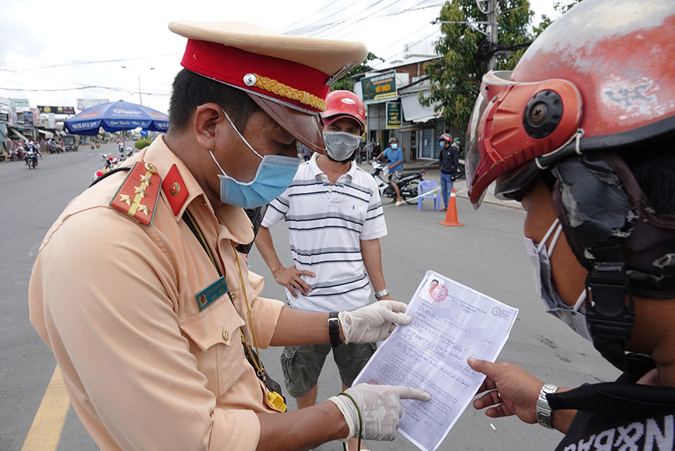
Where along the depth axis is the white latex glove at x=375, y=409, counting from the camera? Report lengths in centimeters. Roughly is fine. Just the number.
74
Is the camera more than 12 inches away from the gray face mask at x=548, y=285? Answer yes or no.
yes
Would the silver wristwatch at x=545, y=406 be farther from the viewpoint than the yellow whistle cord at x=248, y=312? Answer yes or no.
no
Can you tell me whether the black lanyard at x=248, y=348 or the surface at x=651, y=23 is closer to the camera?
surface at x=651, y=23
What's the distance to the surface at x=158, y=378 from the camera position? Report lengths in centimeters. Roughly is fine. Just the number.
53
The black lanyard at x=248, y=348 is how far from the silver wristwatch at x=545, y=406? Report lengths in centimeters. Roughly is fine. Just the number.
43
